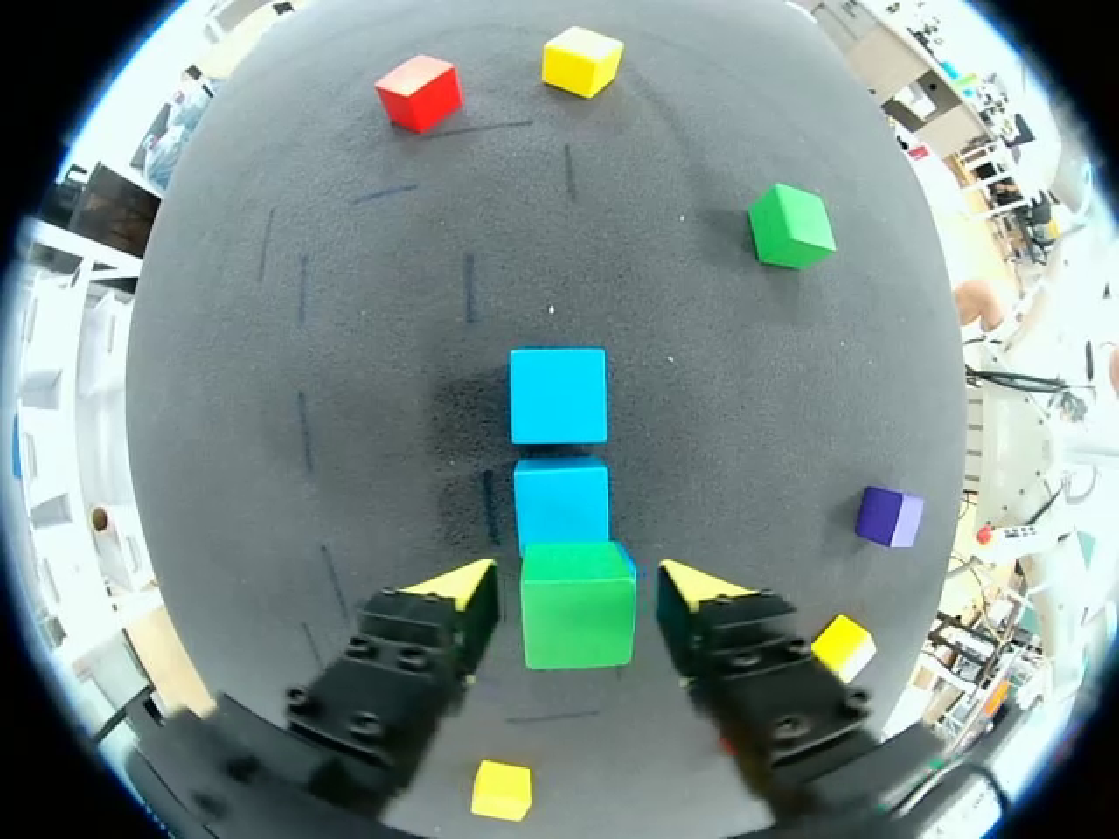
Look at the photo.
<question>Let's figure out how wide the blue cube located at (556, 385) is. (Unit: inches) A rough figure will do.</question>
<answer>To grasp the blue cube located at (556, 385), the gripper must open about 1 inch.</answer>
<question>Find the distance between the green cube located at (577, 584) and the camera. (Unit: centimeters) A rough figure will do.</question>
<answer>The green cube located at (577, 584) sits 9 centimeters from the camera.</answer>
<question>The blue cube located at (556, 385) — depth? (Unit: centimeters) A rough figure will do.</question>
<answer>From the viewpoint of this photo, the blue cube located at (556, 385) is 11 centimeters away.</answer>
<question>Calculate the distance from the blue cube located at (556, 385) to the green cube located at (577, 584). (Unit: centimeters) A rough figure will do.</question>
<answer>The vector from the blue cube located at (556, 385) to the green cube located at (577, 584) has a length of 6 centimeters.</answer>
